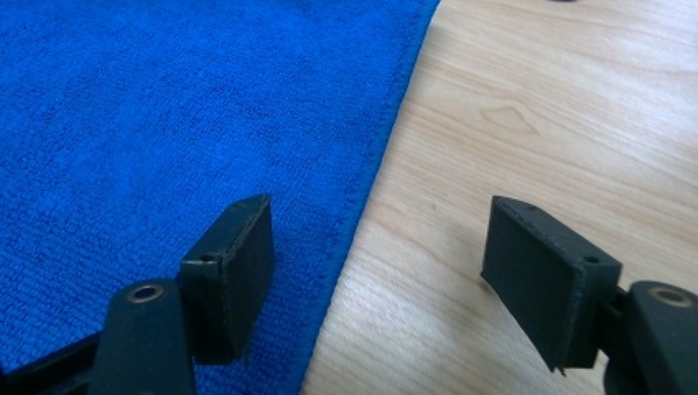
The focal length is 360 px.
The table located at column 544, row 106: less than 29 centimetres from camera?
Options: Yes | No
Yes
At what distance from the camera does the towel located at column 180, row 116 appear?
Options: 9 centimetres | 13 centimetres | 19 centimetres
13 centimetres
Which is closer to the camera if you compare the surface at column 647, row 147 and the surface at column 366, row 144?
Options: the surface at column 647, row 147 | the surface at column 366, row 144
the surface at column 366, row 144
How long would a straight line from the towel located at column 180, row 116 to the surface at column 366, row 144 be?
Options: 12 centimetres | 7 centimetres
7 centimetres
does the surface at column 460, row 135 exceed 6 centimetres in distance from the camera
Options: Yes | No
Yes
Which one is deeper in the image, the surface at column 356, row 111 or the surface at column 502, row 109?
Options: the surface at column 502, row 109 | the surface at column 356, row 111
the surface at column 502, row 109
